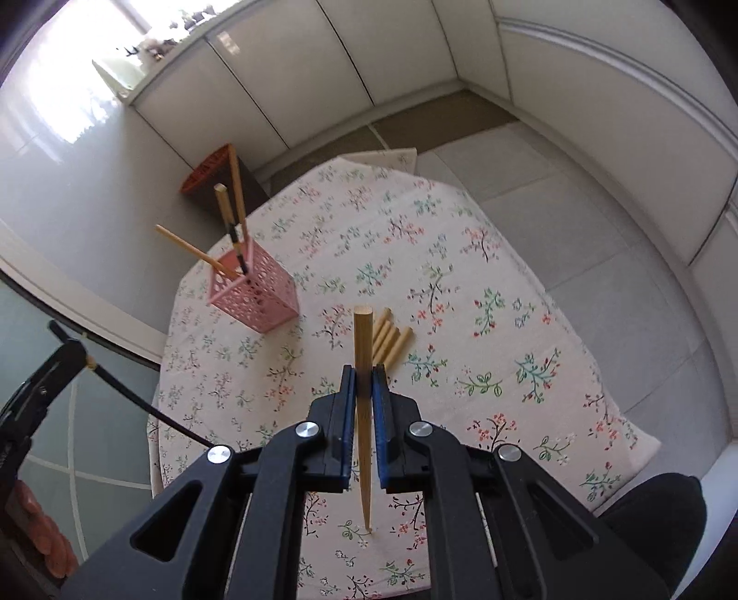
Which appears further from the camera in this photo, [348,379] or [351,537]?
[351,537]

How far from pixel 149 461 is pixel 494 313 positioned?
0.622 meters

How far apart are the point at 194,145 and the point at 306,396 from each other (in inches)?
45.85

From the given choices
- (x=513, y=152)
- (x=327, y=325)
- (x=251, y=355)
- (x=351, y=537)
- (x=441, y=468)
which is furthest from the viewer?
(x=513, y=152)

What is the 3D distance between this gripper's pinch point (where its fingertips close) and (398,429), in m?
0.050

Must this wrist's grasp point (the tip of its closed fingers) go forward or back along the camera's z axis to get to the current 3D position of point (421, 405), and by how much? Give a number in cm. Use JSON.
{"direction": "forward", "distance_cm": 12.9}

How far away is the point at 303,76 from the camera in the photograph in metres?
0.801

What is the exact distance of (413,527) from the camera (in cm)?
20.2

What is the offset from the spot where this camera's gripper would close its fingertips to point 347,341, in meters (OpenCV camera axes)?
(-0.021, 0.004, 0.194)

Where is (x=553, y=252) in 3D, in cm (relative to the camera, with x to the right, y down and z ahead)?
(42.0, -11.8, 52.4)

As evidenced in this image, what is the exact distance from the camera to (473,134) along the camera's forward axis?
0.795 metres

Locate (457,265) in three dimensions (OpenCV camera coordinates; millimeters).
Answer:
(106, -46, 309)

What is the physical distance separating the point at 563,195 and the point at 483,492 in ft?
2.555

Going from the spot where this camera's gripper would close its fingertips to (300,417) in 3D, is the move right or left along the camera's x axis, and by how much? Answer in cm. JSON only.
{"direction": "left", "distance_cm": 7.4}

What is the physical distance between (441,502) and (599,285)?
2.059 ft

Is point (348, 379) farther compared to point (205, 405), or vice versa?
point (205, 405)

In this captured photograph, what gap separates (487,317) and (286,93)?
109.5cm

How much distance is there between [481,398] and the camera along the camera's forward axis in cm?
23.7

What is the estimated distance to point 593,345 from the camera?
0.411m

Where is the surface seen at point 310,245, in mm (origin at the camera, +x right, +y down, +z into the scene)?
(-83, -92, 424)

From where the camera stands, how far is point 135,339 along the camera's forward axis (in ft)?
1.445

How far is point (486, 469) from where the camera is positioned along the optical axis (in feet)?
0.212

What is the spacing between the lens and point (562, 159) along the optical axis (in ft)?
2.012

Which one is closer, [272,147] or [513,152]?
[513,152]

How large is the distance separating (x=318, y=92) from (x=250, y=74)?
0.282 metres

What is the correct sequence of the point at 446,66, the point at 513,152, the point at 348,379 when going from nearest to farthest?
the point at 348,379 → the point at 513,152 → the point at 446,66

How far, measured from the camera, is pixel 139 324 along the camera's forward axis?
46.8 cm
